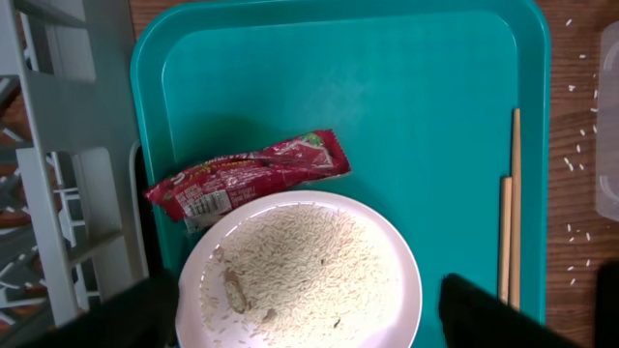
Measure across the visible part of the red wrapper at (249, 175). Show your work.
Actual size ≈ 13.2 cm
Edges: (161, 205), (339, 146)
Apparent size = √((339 − 161)² + (205 − 146)²) = 188 px
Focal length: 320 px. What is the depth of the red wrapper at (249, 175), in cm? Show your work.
Distance from the camera = focal length × actual size / apparent size = 320 × 13.2 / 188 = 22.5 cm
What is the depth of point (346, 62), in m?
0.235
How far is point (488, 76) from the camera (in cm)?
24.8
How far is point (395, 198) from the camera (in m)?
0.255
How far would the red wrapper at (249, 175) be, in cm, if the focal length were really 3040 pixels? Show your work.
Distance from the camera = focal length × actual size / apparent size = 3040 × 13.2 / 188 = 213.4 cm
